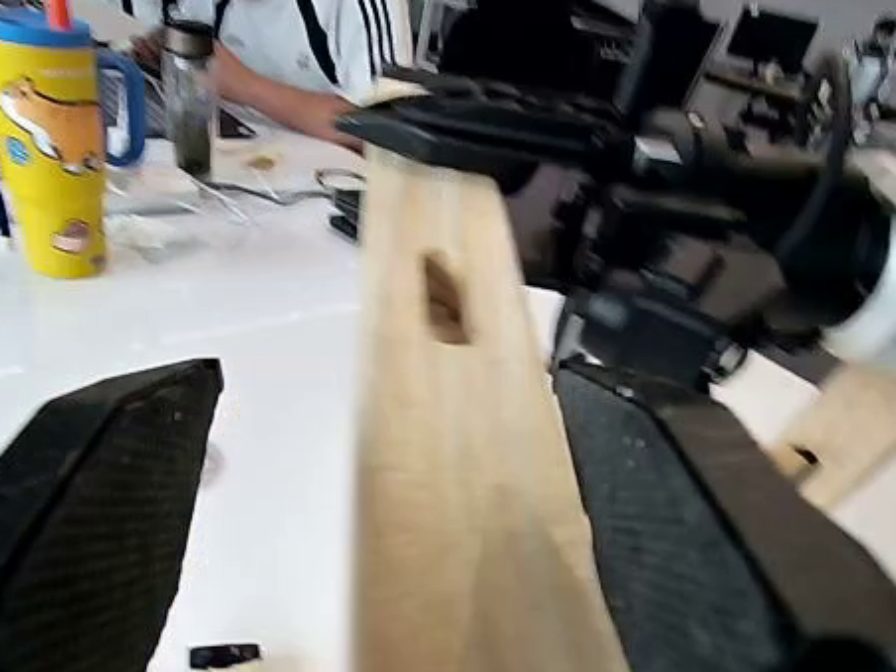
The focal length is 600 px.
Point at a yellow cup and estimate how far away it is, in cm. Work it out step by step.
Pixel: (38, 70)
Endpoints: (49, 26), (102, 268)
Size in the image = √((102 − 49)² + (268 − 26)²) = 248 px
Actual size ≈ 21.0 cm
Depth = focal length × actual size / size in the image = 600 × 21.0 / 248 = 50.8 cm
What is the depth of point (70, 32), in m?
0.474
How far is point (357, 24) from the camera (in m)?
1.055
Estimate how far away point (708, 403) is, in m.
0.071
